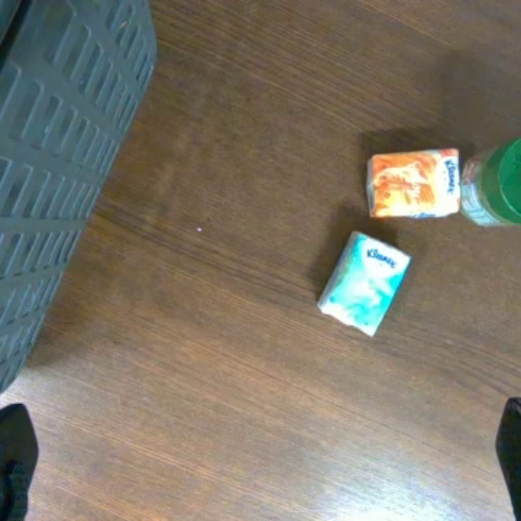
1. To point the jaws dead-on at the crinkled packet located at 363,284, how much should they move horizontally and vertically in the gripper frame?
right 7.7 cm / down 11.7 cm
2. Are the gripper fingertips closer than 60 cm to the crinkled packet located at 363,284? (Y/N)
Y
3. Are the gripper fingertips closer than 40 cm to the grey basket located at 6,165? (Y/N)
Y
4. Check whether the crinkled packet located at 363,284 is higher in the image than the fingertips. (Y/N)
Y
